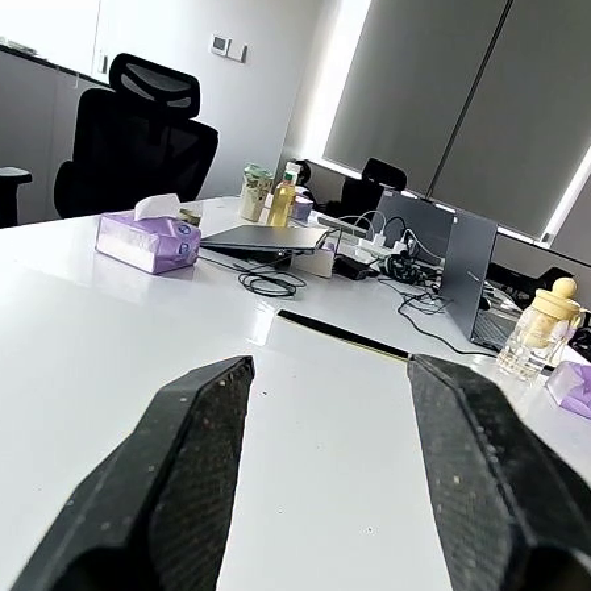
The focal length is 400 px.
The laptop at (x=486, y=331) is at a depth of 89.9 centimetres.
The physical width of the purple tissue box at (x=158, y=245) comes out to 7.4 centimetres.
